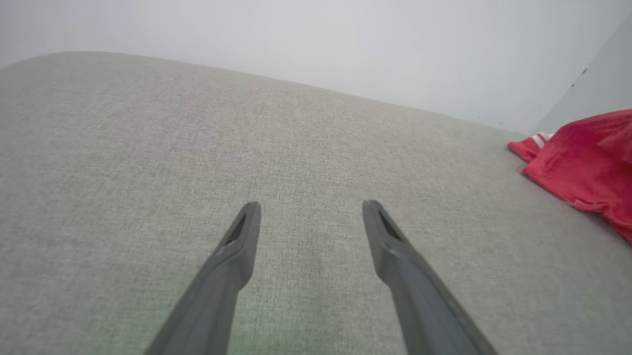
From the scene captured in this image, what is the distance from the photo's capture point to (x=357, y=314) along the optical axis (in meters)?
0.14

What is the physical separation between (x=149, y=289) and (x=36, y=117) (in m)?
0.20

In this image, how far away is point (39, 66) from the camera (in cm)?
28.0

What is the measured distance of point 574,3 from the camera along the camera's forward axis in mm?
457

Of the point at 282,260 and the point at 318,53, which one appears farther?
the point at 318,53

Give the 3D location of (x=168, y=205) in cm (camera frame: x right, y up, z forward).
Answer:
(-9.6, -1.8, 16.5)

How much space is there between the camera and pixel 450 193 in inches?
9.24

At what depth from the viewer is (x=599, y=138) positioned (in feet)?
0.83

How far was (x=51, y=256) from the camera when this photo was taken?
0.13m

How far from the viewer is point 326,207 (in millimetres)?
191

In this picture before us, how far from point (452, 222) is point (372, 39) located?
40.2 cm

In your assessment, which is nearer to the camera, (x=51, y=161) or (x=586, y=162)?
(x=51, y=161)

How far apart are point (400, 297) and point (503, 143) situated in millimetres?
373

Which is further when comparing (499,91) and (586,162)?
(499,91)

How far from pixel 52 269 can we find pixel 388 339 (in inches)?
7.07

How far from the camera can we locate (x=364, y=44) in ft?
1.58

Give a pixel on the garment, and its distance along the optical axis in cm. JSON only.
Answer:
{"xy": [596, 167], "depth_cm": 25.3}

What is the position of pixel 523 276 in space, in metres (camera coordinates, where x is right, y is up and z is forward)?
(0.152, -0.073, 0.188)
